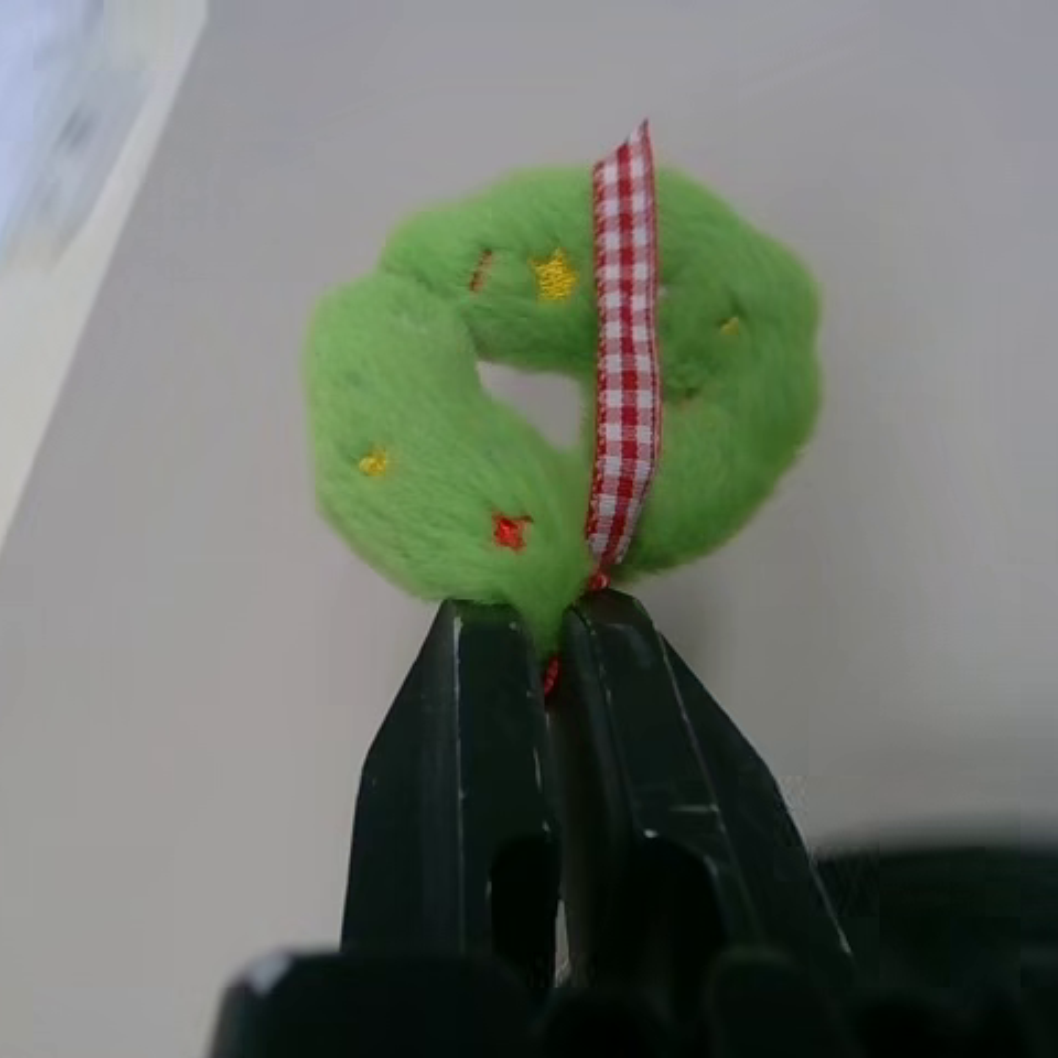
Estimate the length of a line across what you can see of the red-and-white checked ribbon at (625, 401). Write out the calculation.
True size: about 5.1 cm
Endpoints: (621, 561), (632, 136)
Size in the image = sqrt((632 - 621)^2 + (561 - 136)^2) = 425 px
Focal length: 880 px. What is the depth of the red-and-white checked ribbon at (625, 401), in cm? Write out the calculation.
Distance from the camera = focal length * true size / size in the image = 880 * 5.1 / 425 = 10.6 cm
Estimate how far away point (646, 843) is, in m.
0.062
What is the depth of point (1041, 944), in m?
0.101
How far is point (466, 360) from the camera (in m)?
0.104
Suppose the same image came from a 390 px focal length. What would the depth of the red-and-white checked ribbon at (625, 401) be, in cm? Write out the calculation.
Distance from the camera = focal length * true size / size in the image = 390 * 5.1 / 425 = 4.7 cm
